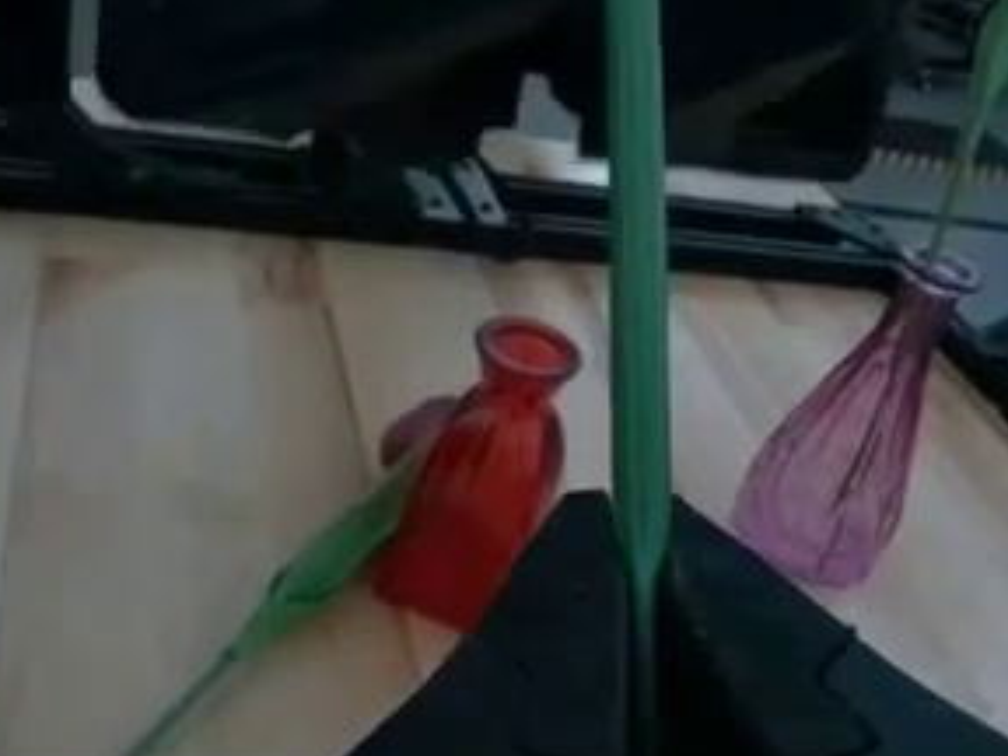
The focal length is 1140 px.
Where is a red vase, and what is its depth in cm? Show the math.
Location: (484, 495)
Endpoints: (428, 615), (553, 329)
Size in the image = √((553 - 428)² + (615 - 329)²) = 312 px
Physical size ≈ 11.3 cm
Depth = focal length · physical size / size in the image = 1140 · 11.3 / 312 = 41.3 cm
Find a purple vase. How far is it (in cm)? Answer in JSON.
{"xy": [827, 481], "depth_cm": 47.8}
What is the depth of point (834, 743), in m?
0.061
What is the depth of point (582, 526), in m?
0.096
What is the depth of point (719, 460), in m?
0.547
